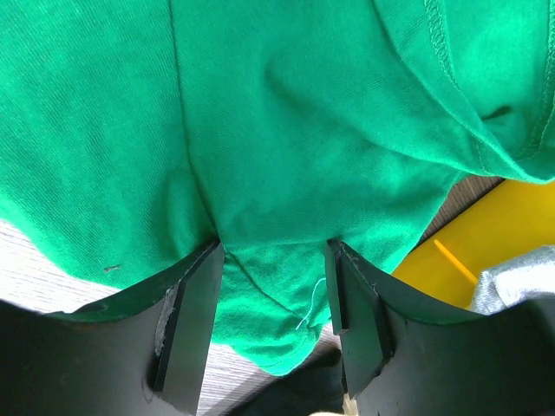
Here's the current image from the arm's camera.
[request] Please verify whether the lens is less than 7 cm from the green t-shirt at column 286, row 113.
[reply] no
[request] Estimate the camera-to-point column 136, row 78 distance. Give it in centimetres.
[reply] 10.1 cm
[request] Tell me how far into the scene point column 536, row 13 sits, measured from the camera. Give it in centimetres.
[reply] 12.4 cm
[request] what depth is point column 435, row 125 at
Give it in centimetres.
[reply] 13.6 cm
